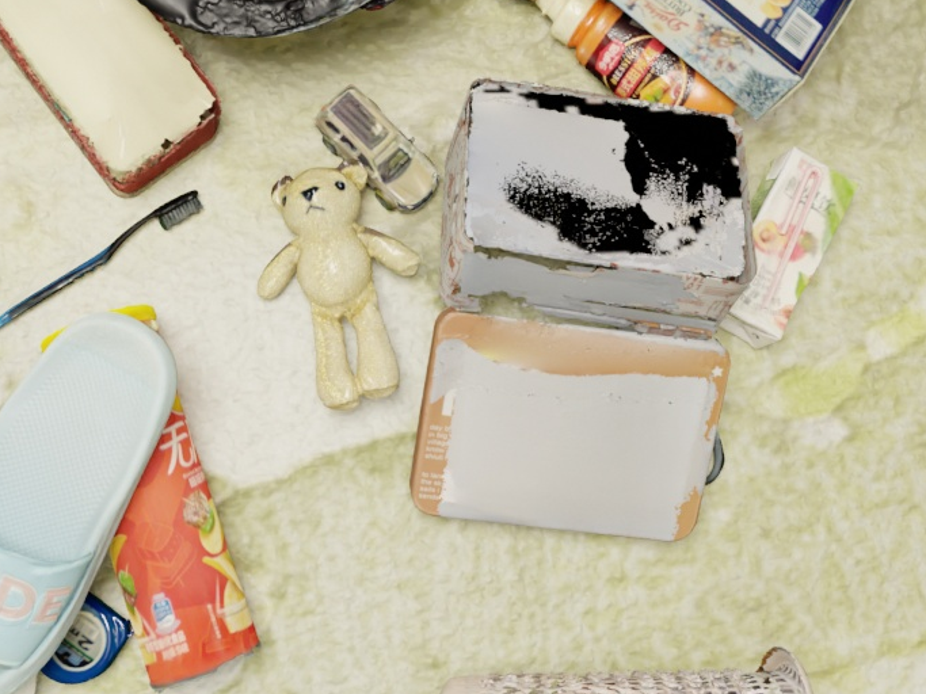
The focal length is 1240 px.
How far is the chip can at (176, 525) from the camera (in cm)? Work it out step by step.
Opposite edges: (175, 395), (256, 645)
True size across the line of sight ~ 15.6 cm
Apparent size = sqrt((256 - 175)**2 + (645 - 395)**2) = 263 px
Depth = focal length * true size / apparent size = 1240 * 15.6 / 263 = 73.6 cm
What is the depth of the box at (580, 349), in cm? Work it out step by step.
Opposite edges: (615, 98), (565, 531)
True size across the line of sight ~ 26.4 cm
Apparent size = sqrt((615 - 565)**2 + (531 - 98)**2) = 436 px
Depth = focal length * true size / apparent size = 1240 * 26.4 / 436 = 75.1 cm
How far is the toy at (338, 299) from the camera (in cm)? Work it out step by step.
Opposite edges: (275, 183), (397, 388)
True size across the line of sight ~ 14.7 cm
Apparent size = sqrt((397 - 275)**2 + (388 - 183)**2) = 239 px
Depth = focal length * true size / apparent size = 1240 * 14.7 / 239 = 76.3 cm
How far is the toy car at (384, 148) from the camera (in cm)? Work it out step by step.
Opposite edges: (328, 102), (427, 201)
True size across the line of sight ~ 9.0 cm
Apparent size = sqrt((427 - 328)**2 + (201 - 102)**2) = 140 px
Depth = focal length * true size / apparent size = 1240 * 9.0 / 140 = 79.7 cm
